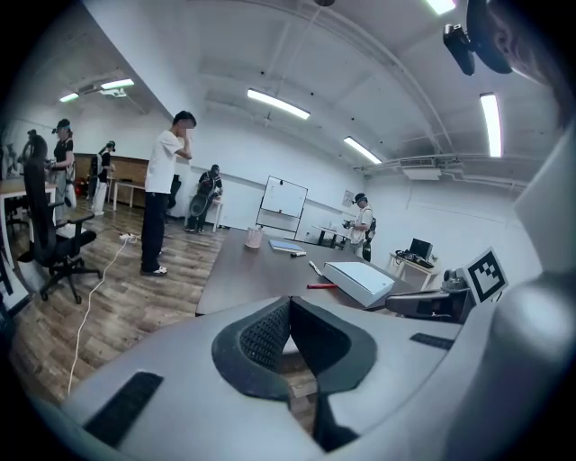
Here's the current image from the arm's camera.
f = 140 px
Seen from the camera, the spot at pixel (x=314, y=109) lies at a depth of 2.43 m.
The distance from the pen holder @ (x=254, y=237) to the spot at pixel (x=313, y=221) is 3.70 m.
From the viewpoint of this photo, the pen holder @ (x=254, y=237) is 0.70 m away.
